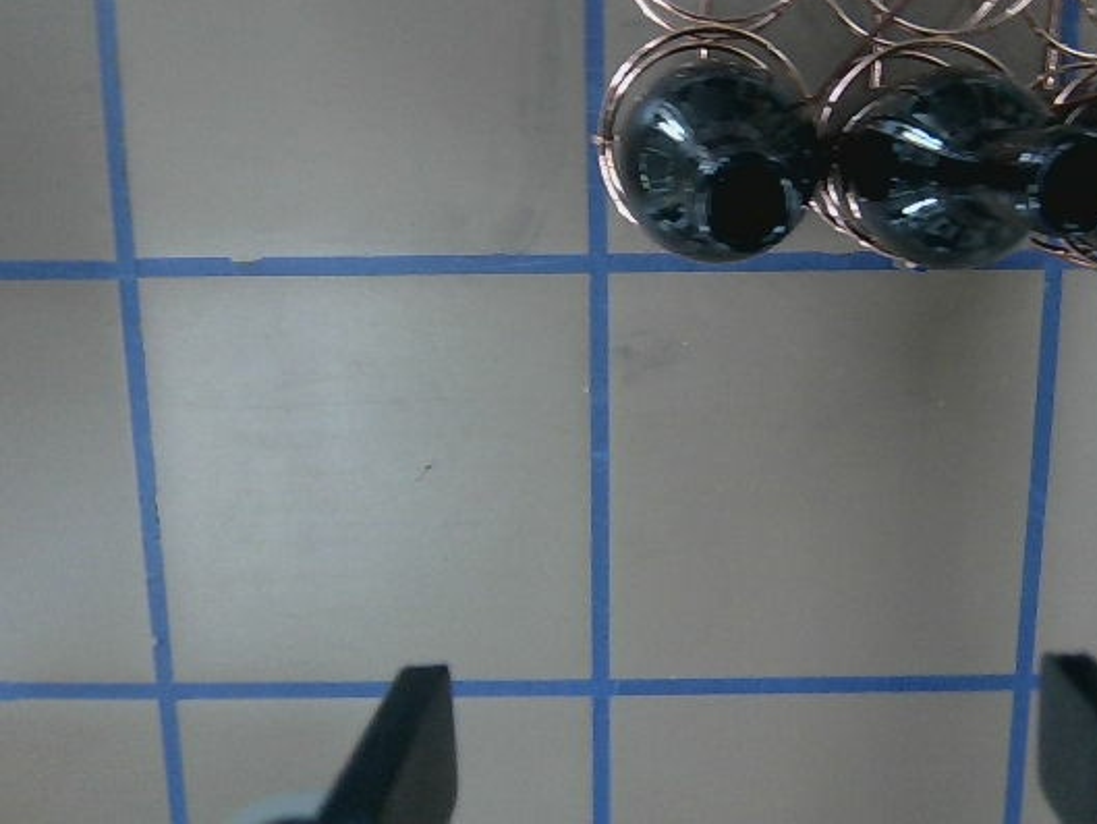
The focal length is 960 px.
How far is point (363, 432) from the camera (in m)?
0.514
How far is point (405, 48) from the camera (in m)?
0.479
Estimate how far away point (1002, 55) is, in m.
0.478
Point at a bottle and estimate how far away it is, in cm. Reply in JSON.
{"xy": [957, 165], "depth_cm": 31.0}
